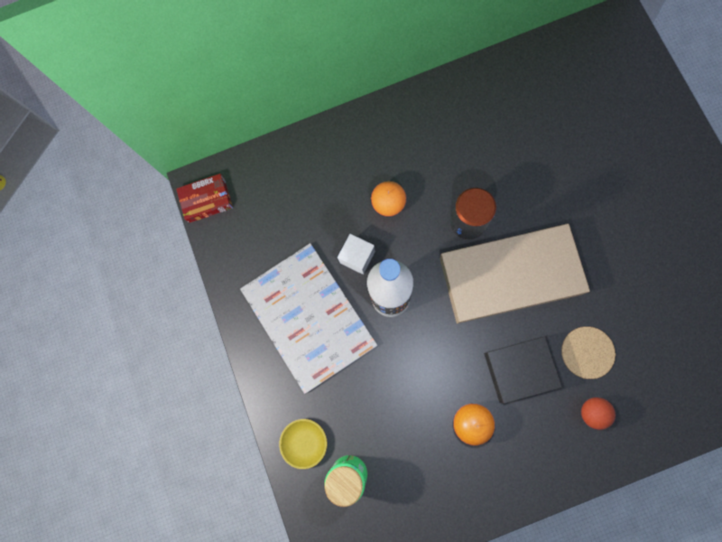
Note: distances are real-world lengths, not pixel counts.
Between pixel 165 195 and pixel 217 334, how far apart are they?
1.889 ft

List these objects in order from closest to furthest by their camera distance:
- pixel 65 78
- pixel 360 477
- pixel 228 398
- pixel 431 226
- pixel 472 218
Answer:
pixel 65 78
pixel 360 477
pixel 472 218
pixel 431 226
pixel 228 398

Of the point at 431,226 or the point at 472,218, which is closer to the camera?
the point at 472,218

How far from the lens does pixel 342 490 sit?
2.960 ft

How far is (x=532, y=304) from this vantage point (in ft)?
3.352

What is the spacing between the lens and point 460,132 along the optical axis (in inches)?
44.91

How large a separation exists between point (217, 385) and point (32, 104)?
4.475 ft

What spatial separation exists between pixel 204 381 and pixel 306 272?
40.31 inches

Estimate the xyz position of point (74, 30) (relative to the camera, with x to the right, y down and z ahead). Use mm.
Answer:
(-382, -321, 723)

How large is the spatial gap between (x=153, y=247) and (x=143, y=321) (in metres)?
0.278

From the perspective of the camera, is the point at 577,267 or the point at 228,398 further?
the point at 228,398

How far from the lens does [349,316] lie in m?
1.065

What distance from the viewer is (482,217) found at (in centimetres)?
99.1

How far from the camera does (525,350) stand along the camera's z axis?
1.006 m

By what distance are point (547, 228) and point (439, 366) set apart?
33.7 centimetres

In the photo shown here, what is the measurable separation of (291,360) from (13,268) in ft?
5.073

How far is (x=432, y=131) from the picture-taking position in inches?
45.07

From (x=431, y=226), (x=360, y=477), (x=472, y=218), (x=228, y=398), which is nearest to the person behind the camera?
(x=360, y=477)

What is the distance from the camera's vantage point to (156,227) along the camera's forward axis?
2042mm

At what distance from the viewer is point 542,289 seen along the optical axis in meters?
1.024

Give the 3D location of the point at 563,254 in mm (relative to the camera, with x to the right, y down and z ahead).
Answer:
(387, -32, 1034)

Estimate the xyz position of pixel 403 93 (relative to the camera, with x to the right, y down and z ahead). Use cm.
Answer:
(9.2, -38.1, 116.5)
